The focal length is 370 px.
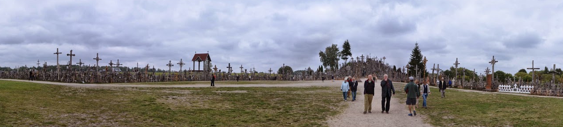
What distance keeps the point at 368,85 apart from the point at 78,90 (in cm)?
1746

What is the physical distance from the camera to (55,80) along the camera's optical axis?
4711 cm

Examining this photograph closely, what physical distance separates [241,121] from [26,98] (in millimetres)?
9966

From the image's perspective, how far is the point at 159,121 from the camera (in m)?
13.3

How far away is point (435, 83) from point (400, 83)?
647cm

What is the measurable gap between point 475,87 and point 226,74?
3857 centimetres

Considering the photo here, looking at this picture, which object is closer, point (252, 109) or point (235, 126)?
point (235, 126)

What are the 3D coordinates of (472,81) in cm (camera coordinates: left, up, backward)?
(-2169, -200, -4305)

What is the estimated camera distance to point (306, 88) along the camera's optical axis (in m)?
35.2

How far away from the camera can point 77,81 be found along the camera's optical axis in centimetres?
4326

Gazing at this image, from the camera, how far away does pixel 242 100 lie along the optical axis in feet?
69.8

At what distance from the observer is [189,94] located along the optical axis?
24170 millimetres

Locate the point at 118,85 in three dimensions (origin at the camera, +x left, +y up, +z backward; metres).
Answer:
(15.68, -2.12, -35.66)

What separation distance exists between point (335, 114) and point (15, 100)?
13487mm

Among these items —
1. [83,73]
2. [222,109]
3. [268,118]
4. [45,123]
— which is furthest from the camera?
[83,73]

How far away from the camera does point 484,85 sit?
136 ft

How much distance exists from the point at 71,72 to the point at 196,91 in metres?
27.7

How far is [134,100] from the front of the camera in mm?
18726

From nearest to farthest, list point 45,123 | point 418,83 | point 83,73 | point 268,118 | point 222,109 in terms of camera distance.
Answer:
point 45,123
point 268,118
point 222,109
point 418,83
point 83,73

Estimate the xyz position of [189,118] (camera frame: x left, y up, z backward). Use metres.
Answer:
(3.49, -2.11, -14.16)

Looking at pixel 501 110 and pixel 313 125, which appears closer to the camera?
pixel 313 125

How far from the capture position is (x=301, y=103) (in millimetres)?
20119
